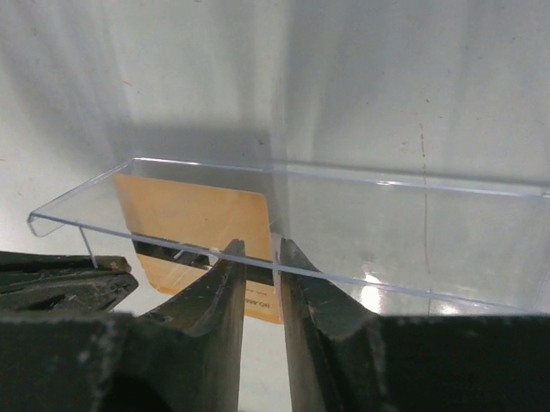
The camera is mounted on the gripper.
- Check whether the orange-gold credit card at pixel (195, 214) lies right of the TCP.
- No
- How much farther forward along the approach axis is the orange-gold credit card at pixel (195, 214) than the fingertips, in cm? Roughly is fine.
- 3 centimeters
